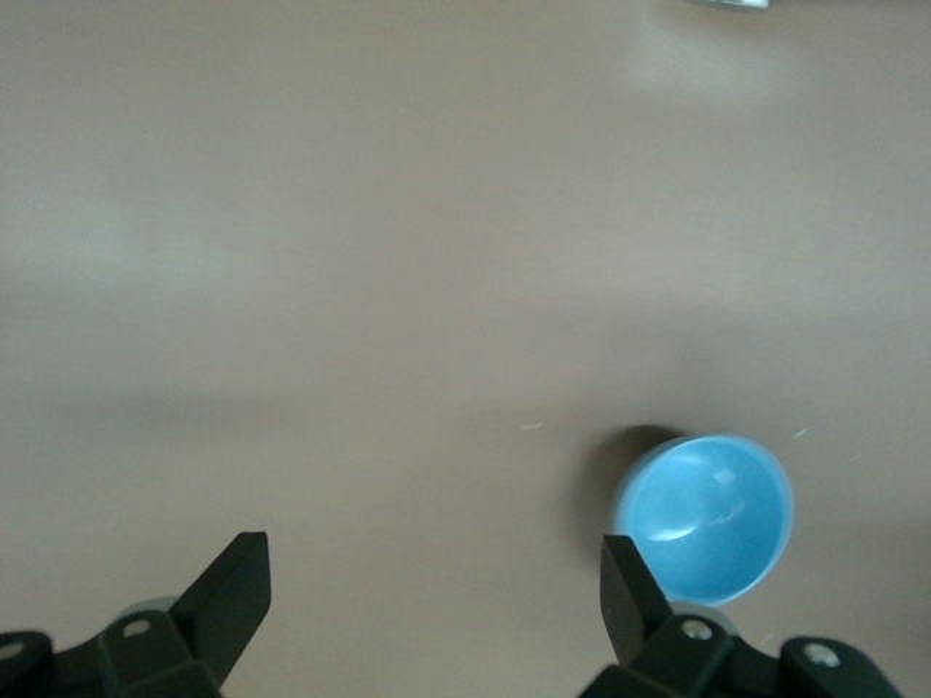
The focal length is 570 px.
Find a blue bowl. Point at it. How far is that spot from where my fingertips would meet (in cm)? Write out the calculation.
Where the fingertips would meet: pixel (434, 568), depth: about 16.4 cm
Blue bowl: pixel (703, 505), depth: about 45.2 cm
Ahead = object depth - fingertip depth = 45.2 - 16.4 = 28.8 cm
Right of the fingertips: about 19.8 cm
Down from the fingertips: about 5.9 cm
Straight-line distance = sqrt(ahead^2 + right^2 + down^2) = sqrt(28.8^2 + 19.8^2 + 5.9^2) = 35.4 cm
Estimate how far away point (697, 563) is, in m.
0.44
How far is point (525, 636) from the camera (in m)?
0.48
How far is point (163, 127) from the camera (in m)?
0.40
